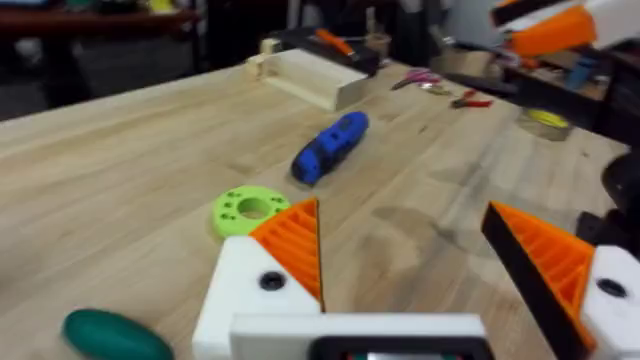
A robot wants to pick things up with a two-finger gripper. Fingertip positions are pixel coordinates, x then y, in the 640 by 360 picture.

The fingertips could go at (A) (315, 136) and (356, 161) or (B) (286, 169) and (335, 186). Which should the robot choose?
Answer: A

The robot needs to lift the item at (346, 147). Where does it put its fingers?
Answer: [[303, 142], [356, 163]]

